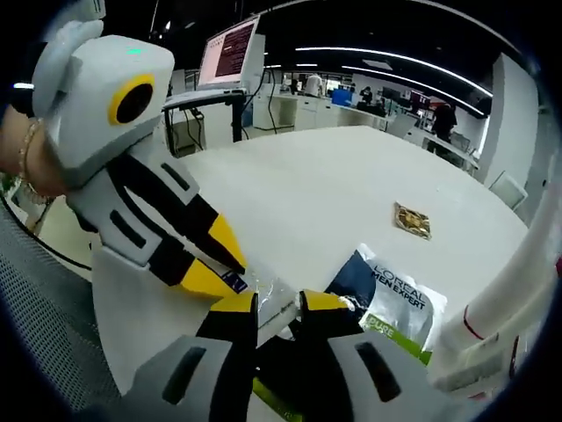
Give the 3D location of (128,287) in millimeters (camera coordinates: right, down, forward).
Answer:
(-138, 71, 118)

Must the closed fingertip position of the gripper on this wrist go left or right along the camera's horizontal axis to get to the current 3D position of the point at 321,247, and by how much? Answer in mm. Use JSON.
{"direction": "right", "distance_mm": 31}

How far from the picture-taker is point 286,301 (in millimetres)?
130

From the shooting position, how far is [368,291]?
132 millimetres

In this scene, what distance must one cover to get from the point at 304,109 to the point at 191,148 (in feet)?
5.704

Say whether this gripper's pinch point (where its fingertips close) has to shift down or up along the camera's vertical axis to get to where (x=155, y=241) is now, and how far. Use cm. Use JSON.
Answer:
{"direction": "up", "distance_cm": 3.8}

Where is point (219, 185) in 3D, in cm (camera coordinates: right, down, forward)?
(-8.8, -3.8, 26.3)

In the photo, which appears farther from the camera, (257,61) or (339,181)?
(257,61)

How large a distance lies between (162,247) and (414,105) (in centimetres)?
538.4

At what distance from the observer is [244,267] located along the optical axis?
14.4 centimetres

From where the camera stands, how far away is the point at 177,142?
199.0 cm

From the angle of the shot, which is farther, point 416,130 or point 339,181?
point 416,130

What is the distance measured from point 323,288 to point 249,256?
0.072 m

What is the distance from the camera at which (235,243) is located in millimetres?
141

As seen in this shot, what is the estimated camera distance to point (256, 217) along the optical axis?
21.1 cm

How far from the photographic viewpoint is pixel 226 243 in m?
0.133

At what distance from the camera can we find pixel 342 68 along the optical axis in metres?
4.059

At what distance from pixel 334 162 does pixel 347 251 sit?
9.49 inches

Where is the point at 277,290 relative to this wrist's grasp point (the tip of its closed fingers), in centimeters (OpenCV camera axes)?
(-1.3, 0.8, 1.1)

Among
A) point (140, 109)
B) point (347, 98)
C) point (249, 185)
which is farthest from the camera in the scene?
point (347, 98)

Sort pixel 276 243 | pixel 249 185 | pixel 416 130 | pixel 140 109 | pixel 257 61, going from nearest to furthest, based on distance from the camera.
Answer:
pixel 140 109 → pixel 276 243 → pixel 249 185 → pixel 416 130 → pixel 257 61

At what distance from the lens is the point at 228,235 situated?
138 millimetres

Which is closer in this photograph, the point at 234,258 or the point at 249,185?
the point at 234,258

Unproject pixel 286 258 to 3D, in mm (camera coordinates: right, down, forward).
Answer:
(7, 43, 166)

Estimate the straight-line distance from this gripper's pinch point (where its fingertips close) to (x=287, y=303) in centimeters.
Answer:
1.5

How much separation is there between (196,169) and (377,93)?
18.917 feet

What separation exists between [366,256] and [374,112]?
100.47 inches
